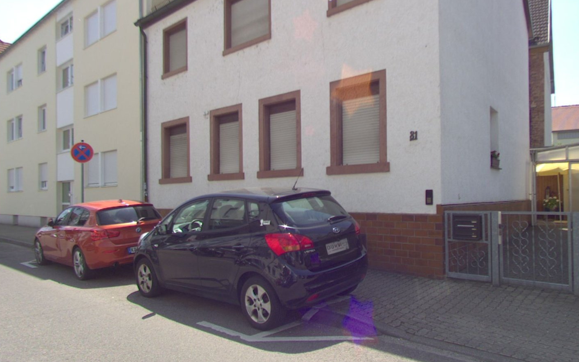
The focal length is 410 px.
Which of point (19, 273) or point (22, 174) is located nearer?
point (19, 273)

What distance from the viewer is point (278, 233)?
15.2 feet

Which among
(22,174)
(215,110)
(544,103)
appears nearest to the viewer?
(215,110)

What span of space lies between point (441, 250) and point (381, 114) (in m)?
2.61

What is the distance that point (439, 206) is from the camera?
667 cm

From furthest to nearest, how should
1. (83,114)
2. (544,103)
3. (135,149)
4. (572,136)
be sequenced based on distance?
(572,136) > (544,103) > (83,114) > (135,149)

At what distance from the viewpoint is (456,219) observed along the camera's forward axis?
6429mm

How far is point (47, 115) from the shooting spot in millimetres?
19951

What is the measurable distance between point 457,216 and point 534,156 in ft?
33.3

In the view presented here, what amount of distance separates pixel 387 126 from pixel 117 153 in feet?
36.0

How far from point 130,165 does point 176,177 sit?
2.77 metres

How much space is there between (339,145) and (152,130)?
7.29 meters

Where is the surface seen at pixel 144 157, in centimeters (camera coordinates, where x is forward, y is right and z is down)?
(1323, -460, -71)

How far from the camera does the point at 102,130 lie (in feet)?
52.1

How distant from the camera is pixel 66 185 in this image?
1949cm

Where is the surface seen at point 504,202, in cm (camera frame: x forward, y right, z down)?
(1030, 558, 54)

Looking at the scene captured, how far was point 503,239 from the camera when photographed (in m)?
5.98

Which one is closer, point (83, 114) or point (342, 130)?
point (342, 130)

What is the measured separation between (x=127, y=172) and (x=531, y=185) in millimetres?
13680

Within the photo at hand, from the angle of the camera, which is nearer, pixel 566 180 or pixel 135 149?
pixel 135 149

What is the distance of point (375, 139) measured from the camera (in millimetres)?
7746

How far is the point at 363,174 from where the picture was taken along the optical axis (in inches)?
305

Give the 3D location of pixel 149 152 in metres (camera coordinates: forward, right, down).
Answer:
(13.22, -4.43, -0.87)
